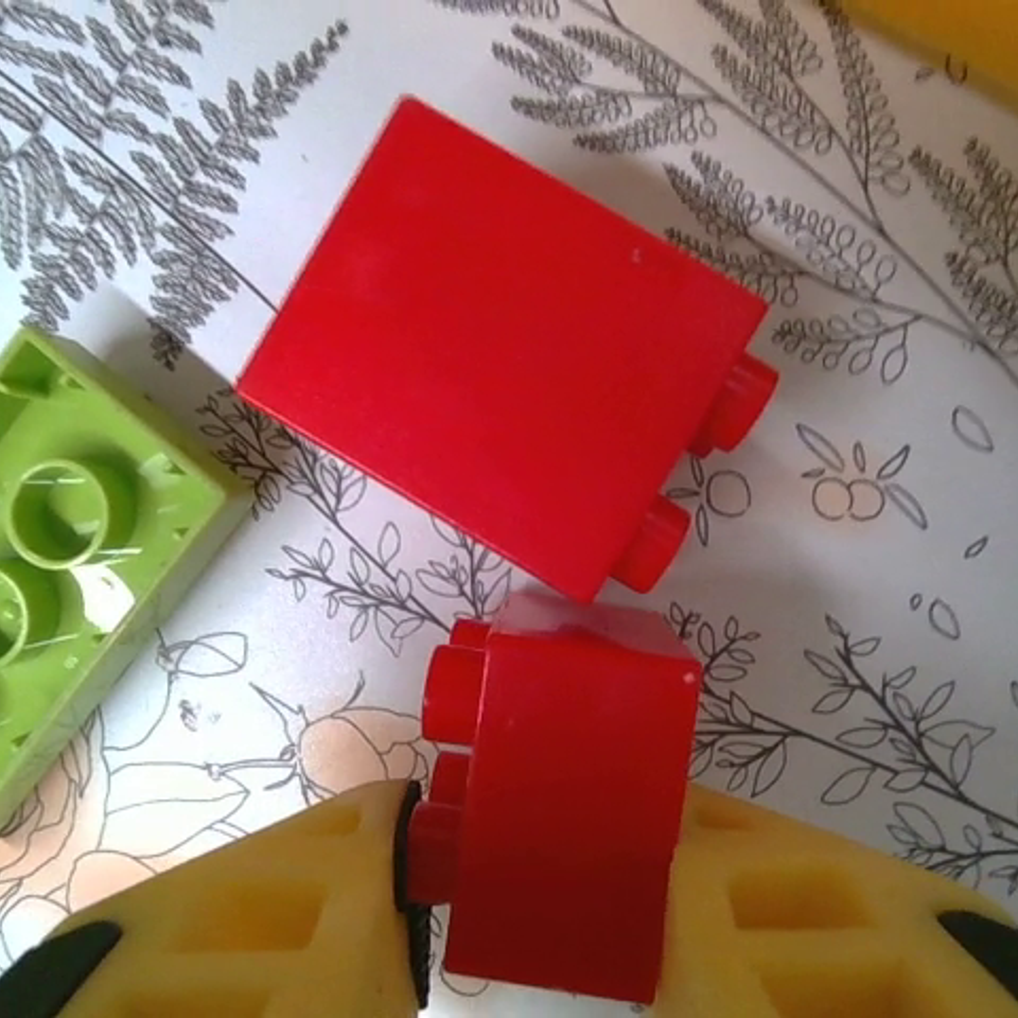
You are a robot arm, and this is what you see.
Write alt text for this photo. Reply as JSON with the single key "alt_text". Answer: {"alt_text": "Yellow gripper fingers around a red toy brick, with another red brick and a lime green brick nearby on a botanical print surface"}
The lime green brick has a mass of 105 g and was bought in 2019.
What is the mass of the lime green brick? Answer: 105 g
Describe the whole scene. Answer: Two red toy bricks and a lime green one are seen from above on a pale surface printed with plant drawings. Yellow gripper fingers reach in from the bottom, on either side of one of the red bricks. Part of something yellow shows in the top right corner.
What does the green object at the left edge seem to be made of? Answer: It seems to be made of shiny, hard plastic.
Which is farther out, the larger red brick at (501,370) or the lime green brick at (11,597)? Answer: lime green brick
